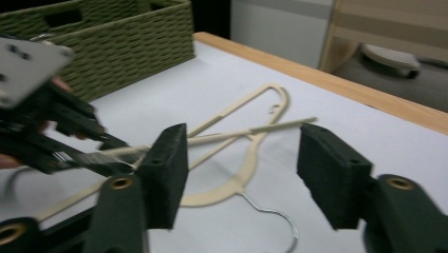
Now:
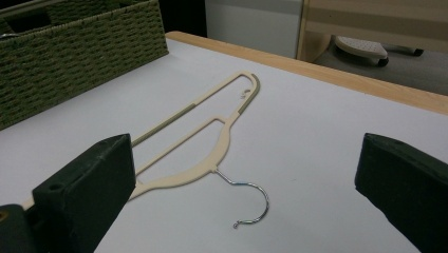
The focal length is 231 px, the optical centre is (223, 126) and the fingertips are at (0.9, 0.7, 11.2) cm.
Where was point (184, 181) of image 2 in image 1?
[209, 202]
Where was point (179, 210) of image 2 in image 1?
[204, 233]
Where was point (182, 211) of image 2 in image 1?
[207, 235]
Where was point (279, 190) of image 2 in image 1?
[308, 223]
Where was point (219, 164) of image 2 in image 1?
[245, 187]
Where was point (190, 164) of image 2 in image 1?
[216, 183]
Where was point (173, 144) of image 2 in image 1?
[199, 159]
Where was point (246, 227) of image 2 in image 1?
out of view
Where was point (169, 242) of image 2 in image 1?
out of view
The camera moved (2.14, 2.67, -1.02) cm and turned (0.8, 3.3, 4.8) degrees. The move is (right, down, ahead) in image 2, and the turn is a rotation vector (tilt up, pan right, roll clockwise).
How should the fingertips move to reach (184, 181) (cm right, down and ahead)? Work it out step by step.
Match in image 1: (209, 202)
Lens distortion: small
With the camera's turn undone = (209, 202) rotated by (-0.8, -3.3, -4.8) degrees = (202, 207)
Disparity in y = 207 - 181 = 26 px
Pixels from centre = 207 - 126 = 81 px
Depth = (focal length × move down - pixels from centre × move ahead) / disparity = (231 × 2.67 - 81 × (-1.02)) / 26 = (616.77 - (-82.62)) / 26 = 699.39 / 26 = 26.9 cm
Right of the camera = (x - centre x) × depth / focal length = (184 - 223) × 26.9 / 231 = -4.5 cm
Down from the camera = (y - centre y) × depth / focal length = (181 - 126) × 26.9 / 231 = 6.4 cm
From the fingertips = (right, down, depth) - fingertips = (-4.5, 6.4, 26.9) - (0.9, 0.7, 11.2) = (-5.4, 5.7, 15.7) cm
Between the fingers? no
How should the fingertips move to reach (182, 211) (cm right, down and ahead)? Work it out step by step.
Match in image 1: (207, 235)
Lens distortion: small
With the camera's turn undone = (207, 235) rotated by (-0.8, -3.3, -4.8) degrees = (203, 241)
Disparity in y = 241 - 211 = 30 px
Pixels from centre = 241 - 126 = 115 px
Depth = (focal length × move down - pixels from centre × move ahead) / disparity = (231 × 2.67 - 115 × (-1.02)) / 30 = (616.77 - (-117.3)) / 30 = 734.07 / 30 = 24.5 cm
Right of the camera = (x - centre x) × depth / focal length = (182 - 223) × 24.5 / 231 = -4.3 cm
Down from the camera = (y - centre y) × depth / focal length = (211 - 126) × 24.5 / 231 = 9.0 cm
From the fingertips = (right, down, depth) - fingertips = (-4.3, 9.0, 24.5) - (0.9, 0.7, 11.2) = (-5.2, 8.3, 13.3) cm
Between the fingers? no
